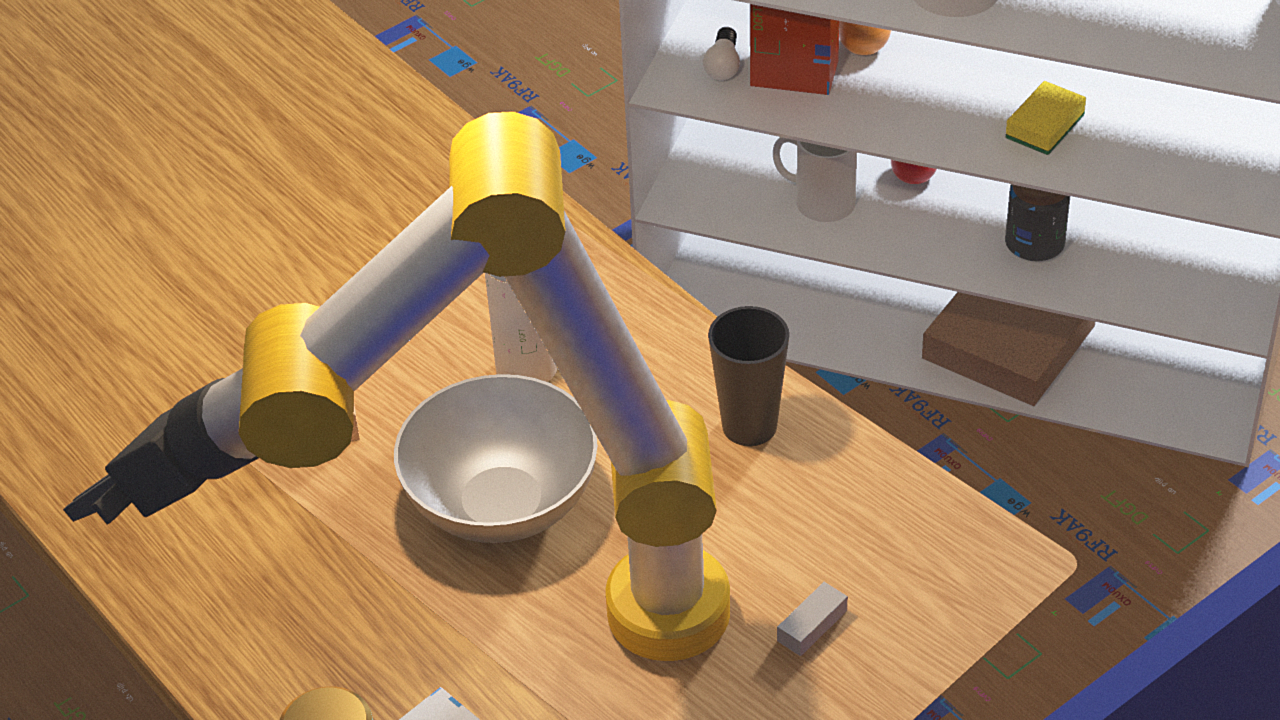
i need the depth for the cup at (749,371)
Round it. ~2.0 m
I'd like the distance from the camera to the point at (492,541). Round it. ~2.0 m
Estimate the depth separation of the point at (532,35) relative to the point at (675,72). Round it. ~0.7 m
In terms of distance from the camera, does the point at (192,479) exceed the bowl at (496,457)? no
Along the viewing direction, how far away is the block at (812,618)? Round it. ~1.9 m
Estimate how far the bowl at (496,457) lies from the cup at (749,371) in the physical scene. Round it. ~0.2 m
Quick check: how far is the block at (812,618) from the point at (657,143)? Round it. ~1.4 m
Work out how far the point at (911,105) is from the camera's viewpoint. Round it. ~3.0 m
